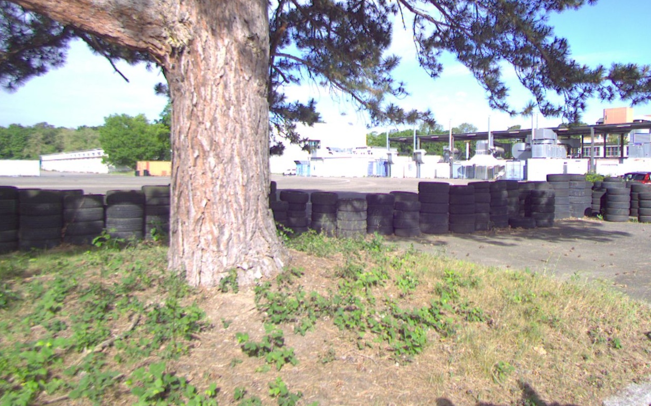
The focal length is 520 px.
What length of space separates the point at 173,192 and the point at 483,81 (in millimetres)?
5122

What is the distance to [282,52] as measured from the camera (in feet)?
25.6

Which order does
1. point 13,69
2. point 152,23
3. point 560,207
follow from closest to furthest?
point 152,23, point 13,69, point 560,207

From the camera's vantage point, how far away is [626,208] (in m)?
13.9

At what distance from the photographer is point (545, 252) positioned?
8862mm

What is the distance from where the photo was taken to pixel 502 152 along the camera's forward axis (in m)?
77.2

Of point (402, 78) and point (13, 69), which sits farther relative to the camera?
point (13, 69)

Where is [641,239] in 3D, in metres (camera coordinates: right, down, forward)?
(6.51, 0.74, 10.31)

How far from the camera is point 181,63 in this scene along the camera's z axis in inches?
178

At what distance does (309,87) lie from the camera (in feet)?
24.7

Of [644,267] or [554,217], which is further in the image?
[554,217]

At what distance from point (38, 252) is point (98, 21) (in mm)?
4955

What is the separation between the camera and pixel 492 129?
7446 cm

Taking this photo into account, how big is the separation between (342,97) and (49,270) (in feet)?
14.1

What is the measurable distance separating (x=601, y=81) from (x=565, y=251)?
2.94 metres

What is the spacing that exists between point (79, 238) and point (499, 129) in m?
71.3

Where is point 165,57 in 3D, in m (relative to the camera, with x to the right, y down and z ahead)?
(-1.39, -1.23, 4.68)

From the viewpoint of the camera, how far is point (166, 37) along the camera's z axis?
14.8ft

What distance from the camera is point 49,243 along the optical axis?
30.4 feet

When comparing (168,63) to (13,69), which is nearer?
(168,63)

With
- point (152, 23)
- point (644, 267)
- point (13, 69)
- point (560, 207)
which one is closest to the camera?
point (152, 23)

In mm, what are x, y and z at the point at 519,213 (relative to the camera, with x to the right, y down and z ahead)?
(5159, 272, 13505)

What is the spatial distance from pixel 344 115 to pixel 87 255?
158 inches
